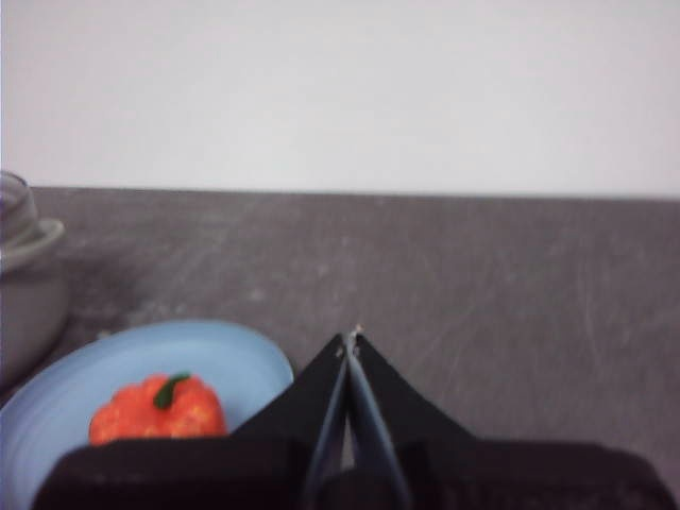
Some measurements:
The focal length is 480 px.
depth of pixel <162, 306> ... 49.2 cm.
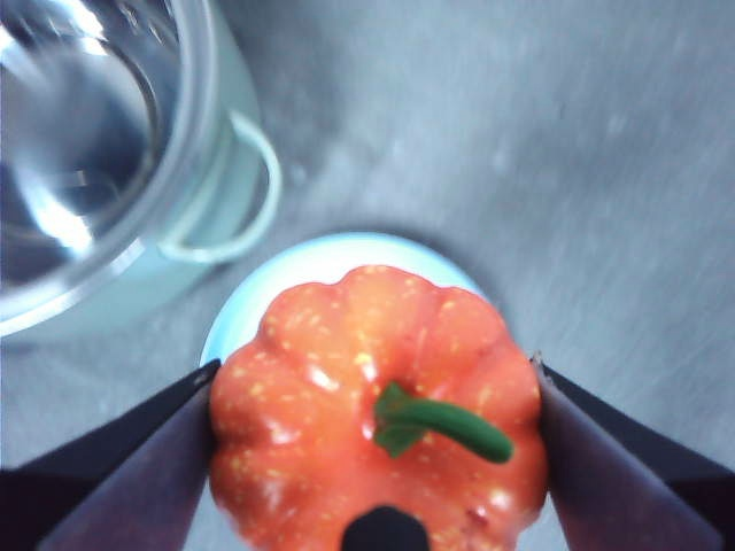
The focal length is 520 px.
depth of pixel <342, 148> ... 36.6 cm.
